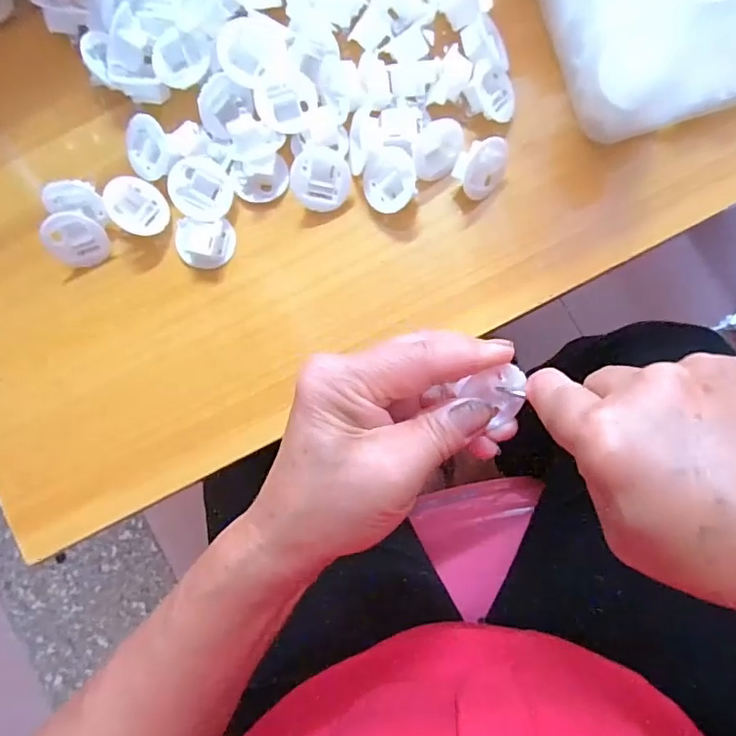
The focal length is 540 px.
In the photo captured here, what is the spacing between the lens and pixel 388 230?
320 millimetres

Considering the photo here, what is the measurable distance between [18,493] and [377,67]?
1.037 ft

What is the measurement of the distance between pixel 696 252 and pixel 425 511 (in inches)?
25.48

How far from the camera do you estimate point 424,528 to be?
46.0 cm

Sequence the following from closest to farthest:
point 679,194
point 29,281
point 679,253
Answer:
point 679,194 < point 29,281 < point 679,253

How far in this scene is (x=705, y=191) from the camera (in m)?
0.30

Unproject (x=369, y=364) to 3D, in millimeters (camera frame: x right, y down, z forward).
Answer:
(1, -1, 204)

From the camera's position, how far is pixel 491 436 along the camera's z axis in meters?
0.24

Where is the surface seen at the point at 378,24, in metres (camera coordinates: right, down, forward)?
(0.007, -0.192, 0.318)

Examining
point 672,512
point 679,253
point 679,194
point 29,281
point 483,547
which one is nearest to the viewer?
point 672,512

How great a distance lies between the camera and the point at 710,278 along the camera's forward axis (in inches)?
31.20

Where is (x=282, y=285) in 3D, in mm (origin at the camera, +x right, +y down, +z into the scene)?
(-48, -47, 322)

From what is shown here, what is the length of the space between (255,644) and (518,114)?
0.33m

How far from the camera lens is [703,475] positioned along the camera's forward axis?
14.9cm

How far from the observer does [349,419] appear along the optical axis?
0.661 ft

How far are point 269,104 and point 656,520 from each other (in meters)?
0.28

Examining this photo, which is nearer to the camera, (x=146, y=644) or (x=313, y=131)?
(x=146, y=644)

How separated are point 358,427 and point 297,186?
16.9 cm

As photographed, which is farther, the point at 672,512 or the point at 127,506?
the point at 127,506

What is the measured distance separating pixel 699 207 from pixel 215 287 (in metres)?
0.28

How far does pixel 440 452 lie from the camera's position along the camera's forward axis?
0.21 metres

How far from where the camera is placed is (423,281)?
31.8 cm
